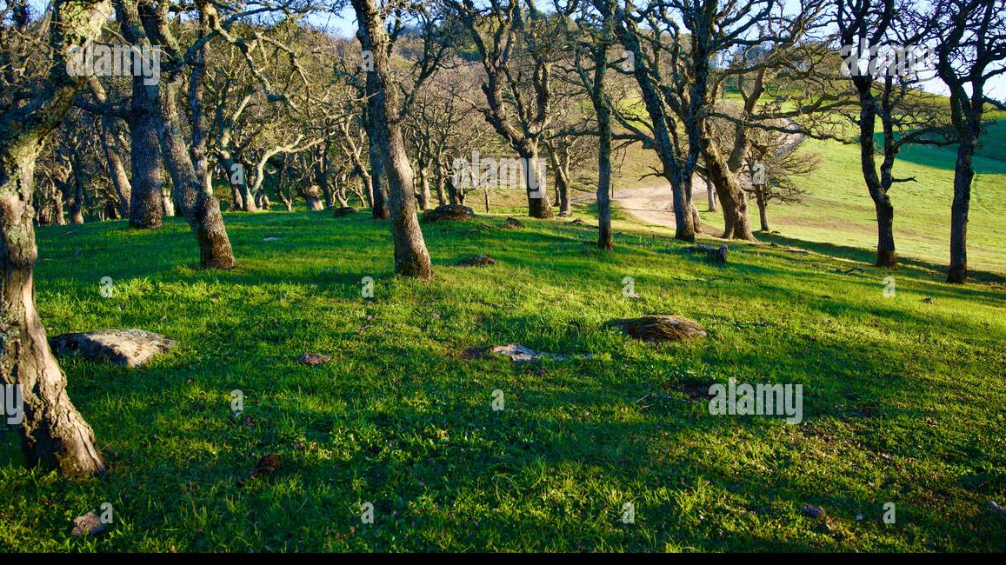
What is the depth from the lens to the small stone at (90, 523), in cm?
452.9
